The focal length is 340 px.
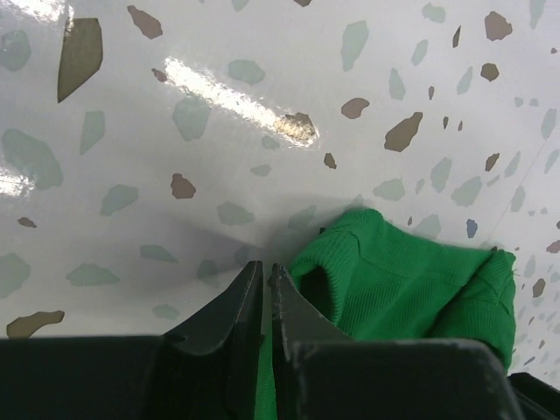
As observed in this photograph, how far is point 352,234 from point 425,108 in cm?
7.2

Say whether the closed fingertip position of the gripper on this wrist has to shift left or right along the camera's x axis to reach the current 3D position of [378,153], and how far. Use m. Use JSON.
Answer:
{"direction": "right", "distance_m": 0.053}

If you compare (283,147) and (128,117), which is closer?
(128,117)

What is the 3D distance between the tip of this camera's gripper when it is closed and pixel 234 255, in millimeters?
16

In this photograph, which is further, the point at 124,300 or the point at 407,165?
the point at 407,165

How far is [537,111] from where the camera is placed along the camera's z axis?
201 millimetres

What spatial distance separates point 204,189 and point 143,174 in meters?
0.02

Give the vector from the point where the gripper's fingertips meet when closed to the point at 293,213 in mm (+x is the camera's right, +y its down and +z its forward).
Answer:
(12, -24, 8)

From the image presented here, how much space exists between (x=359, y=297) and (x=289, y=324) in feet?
0.35

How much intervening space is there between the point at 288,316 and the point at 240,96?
0.272 ft

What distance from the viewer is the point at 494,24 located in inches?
6.50

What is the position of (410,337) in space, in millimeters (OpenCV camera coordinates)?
(78, 78, 212)

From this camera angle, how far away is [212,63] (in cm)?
12.0

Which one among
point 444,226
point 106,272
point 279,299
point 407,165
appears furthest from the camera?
point 444,226

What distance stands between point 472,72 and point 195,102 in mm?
139

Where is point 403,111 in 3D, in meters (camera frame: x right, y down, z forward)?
(0.056, -0.048, 0.161)

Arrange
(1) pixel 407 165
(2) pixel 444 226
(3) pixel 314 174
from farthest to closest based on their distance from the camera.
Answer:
(2) pixel 444 226, (1) pixel 407 165, (3) pixel 314 174

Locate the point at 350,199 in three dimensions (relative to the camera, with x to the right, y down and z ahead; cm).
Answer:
(3.2, -0.6, 16.6)

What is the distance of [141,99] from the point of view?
11.5 cm

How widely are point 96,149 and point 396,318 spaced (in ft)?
0.58

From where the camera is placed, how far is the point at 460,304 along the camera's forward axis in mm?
213

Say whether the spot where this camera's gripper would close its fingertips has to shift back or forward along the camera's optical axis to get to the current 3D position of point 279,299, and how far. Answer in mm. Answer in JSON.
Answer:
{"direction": "back", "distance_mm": 49}

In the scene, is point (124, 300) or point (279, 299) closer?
point (279, 299)

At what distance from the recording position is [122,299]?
13.7 cm

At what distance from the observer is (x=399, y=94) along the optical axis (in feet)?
0.51

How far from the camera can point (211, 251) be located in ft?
0.48

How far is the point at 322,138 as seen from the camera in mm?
148
